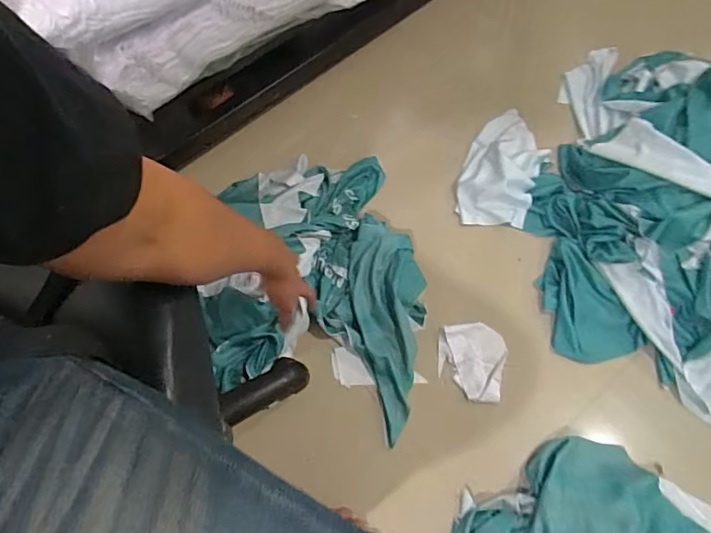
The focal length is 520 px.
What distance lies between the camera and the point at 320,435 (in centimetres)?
83.4

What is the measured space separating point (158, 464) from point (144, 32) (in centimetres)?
68.5

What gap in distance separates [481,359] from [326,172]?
1.469 feet

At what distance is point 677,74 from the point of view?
1.011 meters

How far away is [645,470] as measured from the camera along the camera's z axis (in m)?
0.774

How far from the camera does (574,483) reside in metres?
0.743

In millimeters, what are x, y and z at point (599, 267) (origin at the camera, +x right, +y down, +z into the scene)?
(425, 2, 899)

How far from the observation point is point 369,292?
0.911m

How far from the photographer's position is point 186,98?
978mm

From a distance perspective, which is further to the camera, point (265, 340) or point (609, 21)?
point (609, 21)

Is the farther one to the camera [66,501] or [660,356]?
[660,356]

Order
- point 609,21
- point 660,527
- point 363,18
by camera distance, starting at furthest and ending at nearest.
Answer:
point 609,21 > point 363,18 > point 660,527

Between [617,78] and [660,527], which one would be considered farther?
[617,78]

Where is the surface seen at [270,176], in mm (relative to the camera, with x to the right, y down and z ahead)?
(-166, -177, 1010)

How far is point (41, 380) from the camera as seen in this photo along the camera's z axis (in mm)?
343

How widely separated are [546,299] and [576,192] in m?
0.215

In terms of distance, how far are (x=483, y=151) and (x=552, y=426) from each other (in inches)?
20.67

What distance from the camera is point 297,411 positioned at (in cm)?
85.0

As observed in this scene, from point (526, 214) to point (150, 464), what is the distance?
2.694ft

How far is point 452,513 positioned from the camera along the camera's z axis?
2.534 ft

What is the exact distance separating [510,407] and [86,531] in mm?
684

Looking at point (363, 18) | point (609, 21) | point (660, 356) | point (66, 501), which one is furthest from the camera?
point (609, 21)

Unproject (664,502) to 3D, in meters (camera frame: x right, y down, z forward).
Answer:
(0.450, 0.344, 0.752)
